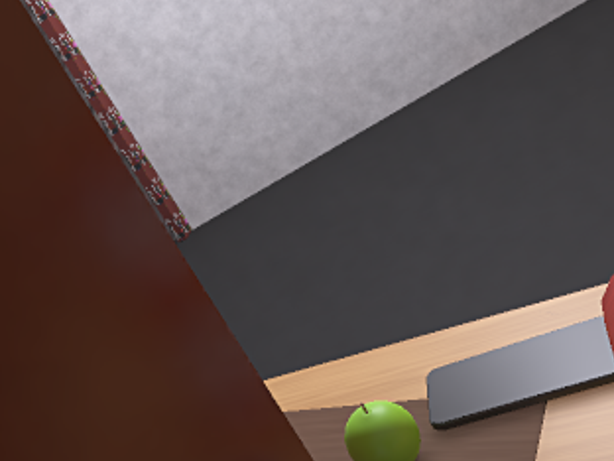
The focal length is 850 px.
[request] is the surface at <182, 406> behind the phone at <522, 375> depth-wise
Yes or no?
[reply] No
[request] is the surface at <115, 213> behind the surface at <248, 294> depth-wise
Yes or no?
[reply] No
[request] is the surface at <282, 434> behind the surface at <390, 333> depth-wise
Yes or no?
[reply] No
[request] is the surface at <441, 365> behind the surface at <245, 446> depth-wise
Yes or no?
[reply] Yes
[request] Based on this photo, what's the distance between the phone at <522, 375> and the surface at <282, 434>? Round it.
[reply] About 24 cm
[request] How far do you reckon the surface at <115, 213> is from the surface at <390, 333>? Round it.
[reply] About 163 cm
